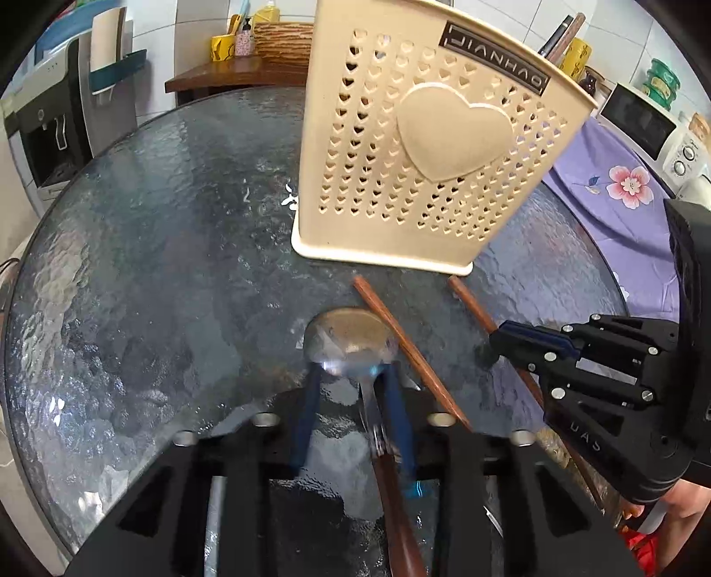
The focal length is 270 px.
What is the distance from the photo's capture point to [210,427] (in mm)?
107

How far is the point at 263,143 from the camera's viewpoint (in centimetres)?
25.1

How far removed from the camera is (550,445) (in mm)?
133

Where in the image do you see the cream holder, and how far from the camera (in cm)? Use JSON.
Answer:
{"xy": [427, 147], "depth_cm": 10.7}

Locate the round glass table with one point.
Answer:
(133, 275)

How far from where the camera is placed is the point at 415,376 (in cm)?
14.5

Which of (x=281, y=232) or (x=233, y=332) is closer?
(x=233, y=332)

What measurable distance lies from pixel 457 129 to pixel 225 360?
0.517 ft

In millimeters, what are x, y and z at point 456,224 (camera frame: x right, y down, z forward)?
(61, -44, 152)

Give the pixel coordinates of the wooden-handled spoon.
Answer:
(351, 342)

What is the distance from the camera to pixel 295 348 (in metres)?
0.14

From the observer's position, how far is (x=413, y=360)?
0.480ft

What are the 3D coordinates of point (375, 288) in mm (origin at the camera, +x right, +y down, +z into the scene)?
(13, -6, 172)

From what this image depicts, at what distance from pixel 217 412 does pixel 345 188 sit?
130 millimetres

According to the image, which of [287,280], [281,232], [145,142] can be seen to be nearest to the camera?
[287,280]

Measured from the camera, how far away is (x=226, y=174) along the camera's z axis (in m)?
0.21

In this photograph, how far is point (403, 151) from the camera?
110mm

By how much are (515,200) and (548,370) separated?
0.10 m

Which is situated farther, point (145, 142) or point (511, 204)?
point (145, 142)

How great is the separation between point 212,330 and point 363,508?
0.12m
